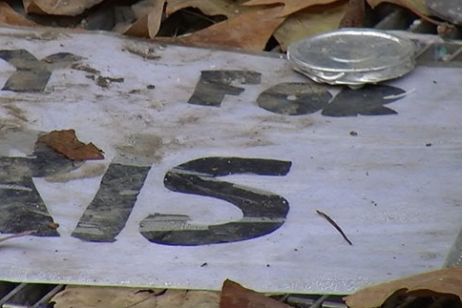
[request] Does the gap between the lens and the foil candle lid at [352, 57] exceed 70 cm?
Options: No | Yes
[reply] No
[request] Does the gap between the lens and the surface at [431, 205] exceed 40 cm?
Options: No | Yes
[reply] Yes
[request] Does the gap between the lens and the surface at [83, 278] exceed 90 cm?
Options: Yes | No
[reply] No
[request] Does the gap between the lens and the surface at [283, 114] exceed 100 cm?
Options: No | Yes
[reply] No
[request] Does the gap between the lens and the surface at [185, 254] exceed 20 cm?
Options: Yes | No
[reply] Yes
[request] Distance of the surface at [83, 278] relative to the foil candle lid at [352, 57]?
Options: 23.7 cm | 13.0 cm
[reply] 13.0 cm
[request] Taking depth into account, what's the distance between the surface at [283, 114] and the surface at [185, 254]?
Options: 2.7 cm | 4.5 cm | 7.5 cm | 12.5 cm
[reply] 7.5 cm
